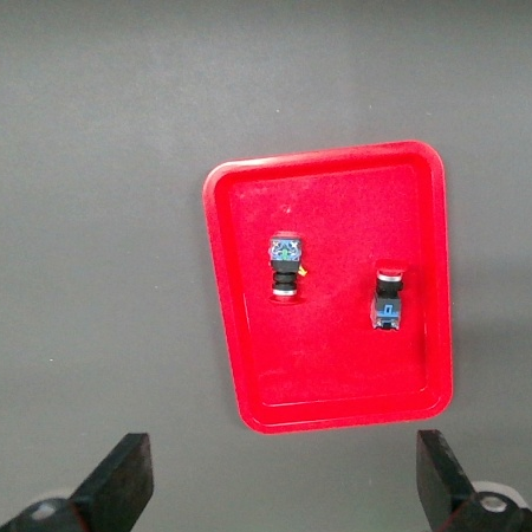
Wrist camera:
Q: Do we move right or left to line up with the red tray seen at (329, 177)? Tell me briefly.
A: Going by the photo, right.
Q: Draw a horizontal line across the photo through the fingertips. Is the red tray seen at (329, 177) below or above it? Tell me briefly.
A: In the photo, the red tray seen at (329, 177) is above the fingertips.
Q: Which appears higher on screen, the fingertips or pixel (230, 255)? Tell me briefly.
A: In the image, pixel (230, 255) appears higher than the fingertips.
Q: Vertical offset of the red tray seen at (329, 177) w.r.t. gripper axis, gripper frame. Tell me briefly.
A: Just 157 mm up.
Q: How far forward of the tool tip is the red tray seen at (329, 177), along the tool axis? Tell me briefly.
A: 376 mm or so.
